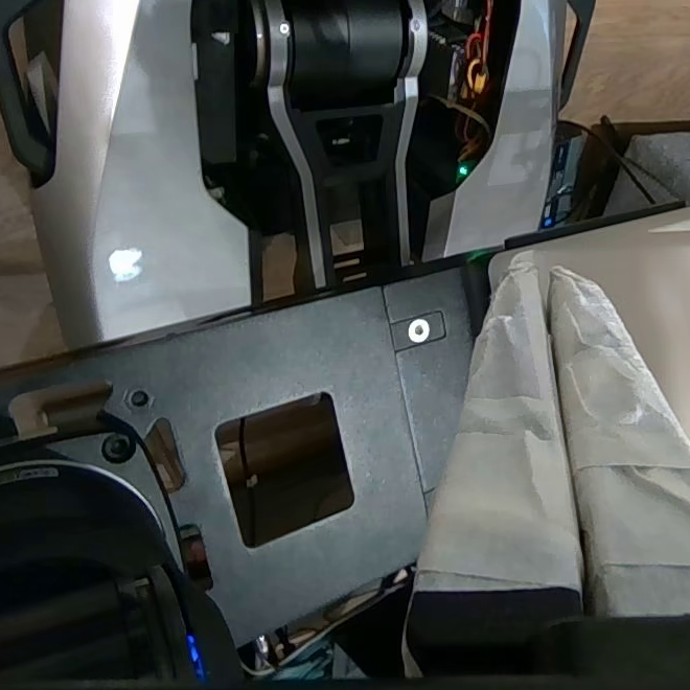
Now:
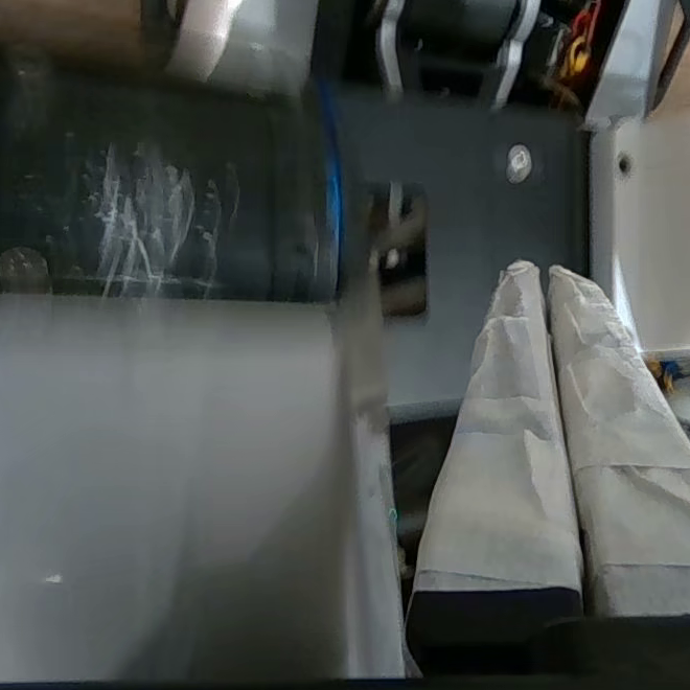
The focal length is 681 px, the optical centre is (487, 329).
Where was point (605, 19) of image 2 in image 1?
[498, 35]
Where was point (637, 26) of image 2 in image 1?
[530, 42]
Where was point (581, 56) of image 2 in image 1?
[479, 77]
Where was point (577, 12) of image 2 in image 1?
[468, 31]
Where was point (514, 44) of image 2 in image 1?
[409, 78]
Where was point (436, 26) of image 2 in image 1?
[324, 75]
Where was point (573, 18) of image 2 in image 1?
[465, 39]
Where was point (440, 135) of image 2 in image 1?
[339, 330]
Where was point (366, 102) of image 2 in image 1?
[258, 324]
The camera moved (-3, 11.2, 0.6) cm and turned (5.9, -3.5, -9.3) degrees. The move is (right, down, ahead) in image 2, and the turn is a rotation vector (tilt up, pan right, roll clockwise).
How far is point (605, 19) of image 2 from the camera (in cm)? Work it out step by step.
Same point in image 1: (498, 35)
Lens distortion: small
Without the rotation = (498, 35) rotated by (-5.9, 3.5, 9.3) degrees = (579, 122)
Disparity in y = 122 - 19 = 103 px
Pixels from centre = 122 - 329 = -207 px
Depth = (focal length × move down - pixels from centre × move ahead) / disparity = (681 × 11.2 - (-207) × 0.6) / 103 = (7627.2 - (-124.2)) / 103 = 7751.4 / 103 = 75.3 cm
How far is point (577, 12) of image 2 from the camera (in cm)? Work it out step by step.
Same point in image 1: (468, 31)
Lens distortion: small
Without the rotation = (468, 31) rotated by (-5.9, 3.5, 9.3) degrees = (551, 115)
Disparity in y = 115 - 12 = 103 px
Pixels from centre = 115 - 329 = -214 px
Depth = (focal length × move down - pixels from centre × move ahead) / disparity = (681 × 11.2 - (-214) × 0.6) / 103 = (7627.2 - (-128.4)) / 103 = 7755.6 / 103 = 75.3 cm
